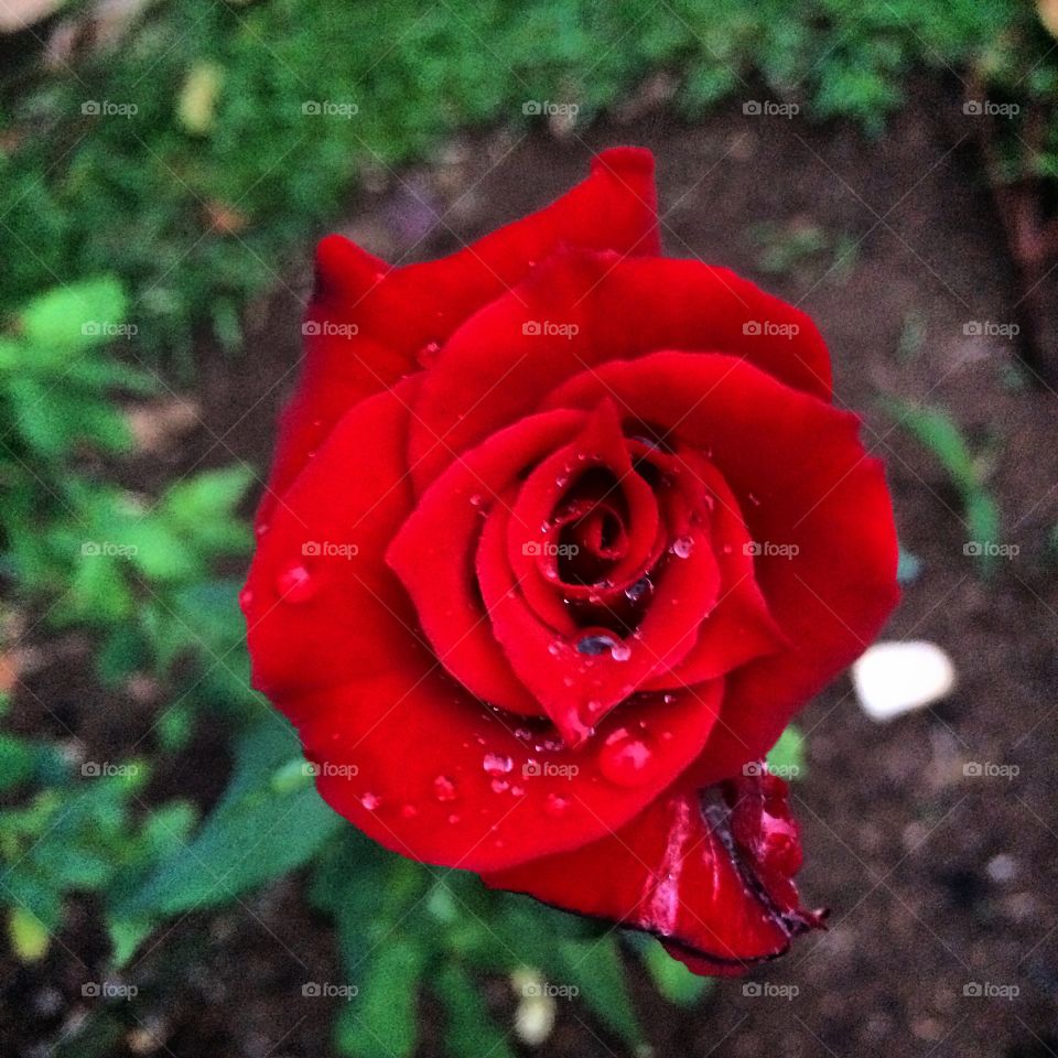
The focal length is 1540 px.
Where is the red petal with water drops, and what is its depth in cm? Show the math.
Position in the image: (486, 765)
Edge pixels: (308, 755), (684, 768)
Apparent span = sqrt((684 - 308)**2 + (768 - 755)**2) = 376 px
Real span ~ 4.8 cm
Depth = focal length * real span / apparent span = 1540 * 4.8 / 376 = 19.7 cm
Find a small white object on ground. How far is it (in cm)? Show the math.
Position in the image: (902, 678)
Edge pixels: (856, 689), (952, 665)
Apparent span = sqrt((952 - 856)**2 + (689 - 665)**2) = 99 px
Real span ~ 2.5 cm
Depth = focal length * real span / apparent span = 1540 * 2.5 / 99 = 38.9 cm
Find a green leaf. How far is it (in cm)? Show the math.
Position in the image: (243, 832)
Edge pixels: (141, 918), (298, 746)
Apparent span = sqrt((298 - 141)**2 + (918 - 746)**2) = 233 px
Real span ~ 4.2 cm
Depth = focal length * real span / apparent span = 1540 * 4.2 / 233 = 27.8 cm
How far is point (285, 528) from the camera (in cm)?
19.5
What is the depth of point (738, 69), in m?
0.42
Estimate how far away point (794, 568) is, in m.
0.20
